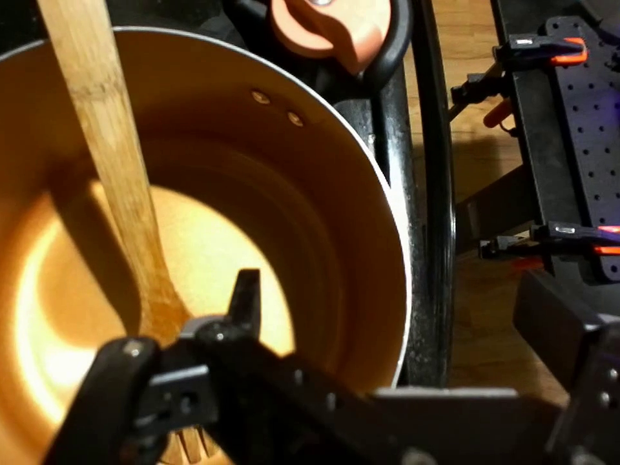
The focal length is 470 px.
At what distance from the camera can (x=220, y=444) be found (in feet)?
0.364

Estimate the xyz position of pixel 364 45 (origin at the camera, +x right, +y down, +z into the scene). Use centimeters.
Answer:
(2.2, -7.5, 19.1)

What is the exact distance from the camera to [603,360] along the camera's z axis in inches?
3.90

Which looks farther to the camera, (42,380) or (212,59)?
(42,380)

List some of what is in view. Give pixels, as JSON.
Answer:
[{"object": "utensil", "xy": [106, 122]}]

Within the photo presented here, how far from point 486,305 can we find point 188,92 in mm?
1096

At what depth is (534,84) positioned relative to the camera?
0.530 metres

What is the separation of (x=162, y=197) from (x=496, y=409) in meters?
0.261

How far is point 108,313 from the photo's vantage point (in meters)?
0.289

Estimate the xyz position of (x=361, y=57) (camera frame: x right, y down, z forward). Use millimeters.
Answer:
(21, -71, 193)

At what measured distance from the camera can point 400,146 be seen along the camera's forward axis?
1.180 ft

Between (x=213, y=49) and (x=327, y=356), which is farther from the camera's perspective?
(x=327, y=356)

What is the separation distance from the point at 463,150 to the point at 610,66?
0.849m

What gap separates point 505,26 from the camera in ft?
1.824

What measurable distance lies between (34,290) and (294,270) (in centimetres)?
15.9

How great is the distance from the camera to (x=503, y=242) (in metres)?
0.511

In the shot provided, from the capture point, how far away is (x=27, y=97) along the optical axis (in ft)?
0.734

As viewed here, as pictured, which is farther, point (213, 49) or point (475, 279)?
point (475, 279)
